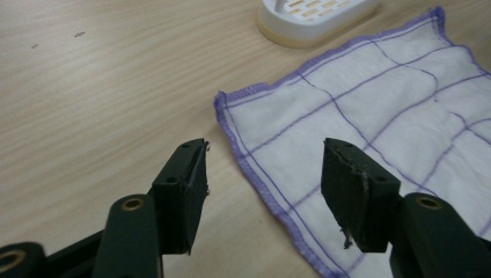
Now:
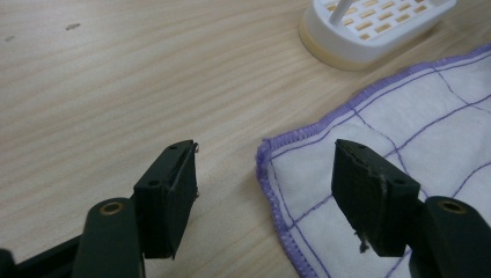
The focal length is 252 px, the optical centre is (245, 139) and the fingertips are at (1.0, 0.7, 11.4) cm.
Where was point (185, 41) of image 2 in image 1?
[165, 37]
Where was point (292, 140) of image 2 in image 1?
[245, 94]
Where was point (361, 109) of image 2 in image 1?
[307, 74]
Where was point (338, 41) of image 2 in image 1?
[284, 24]
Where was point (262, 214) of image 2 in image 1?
[223, 147]
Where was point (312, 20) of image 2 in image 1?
[263, 12]
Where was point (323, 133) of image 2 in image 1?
[272, 90]
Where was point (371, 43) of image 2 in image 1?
[312, 23]
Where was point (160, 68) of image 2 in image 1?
[145, 58]
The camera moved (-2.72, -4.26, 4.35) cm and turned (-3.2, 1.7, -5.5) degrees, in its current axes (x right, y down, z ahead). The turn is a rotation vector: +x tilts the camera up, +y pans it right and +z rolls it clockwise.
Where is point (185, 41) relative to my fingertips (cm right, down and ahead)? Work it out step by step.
In image 1: (165, 37)
Lens distortion: small
With the camera's turn undone = (165, 37) rotated by (3.2, -1.7, 5.5) degrees = (166, 11)
Shift in y = 11 − 41 = -30 px
Pixels from centre = 11 − 139 = -128 px
Depth = (focal length × move down − pixels from centre × move ahead) / shift = (252 × (-4.26) − (-128) × 4.35) / (-30) = (-1073.52 − (-556.8)) / (-30) = -516.72 / (-30) = 17.2 cm
Right of the camera = (x − centre x) × depth / focal length = (185 − 245) × 17.2 / 252 = -4.1 cm
Down from the camera = (y − centre y) × depth / focal length = (41 − 139) × 17.2 / 252 = -6.7 cm
Offset = (right, down, depth) − fingertips = (-4.1, -6.7, 17.2) − (1.0, 0.7, 11.4) = (-5.1, -7.4, 5.8) cm
If I closed now, would that point be between the fingertips? no
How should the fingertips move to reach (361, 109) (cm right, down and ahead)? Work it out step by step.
In image 1: (307, 74)
Lens distortion: small
With the camera's turn undone = (307, 74) rotated by (3.2, -1.7, 5.5) degrees = (307, 65)
Shift in x = 307 − 361 = -54 px
Pixels from centre = 307 − 245 = 62 px
Depth = (focal length × move right − pixels from centre × move ahead) / shift = (252 × (-2.72) − 62 × 4.35) / (-54) = (-685.44 − 269.7) / (-54) = -955.14 / (-54) = 17.7 cm
Right of the camera = (x − centre x) × depth / focal length = (361 − 245) × 17.7 / 252 = 8.1 cm
Down from the camera = (y − centre y) × depth / focal length = (109 − 139) × 17.7 / 252 = -2.1 cm
Offset = (right, down, depth) − fingertips = (8.1, -2.1, 17.7) − (1.0, 0.7, 11.4) = (7.1, -2.8, 6.3) cm
If I closed now, would that point be between the fingertips? no
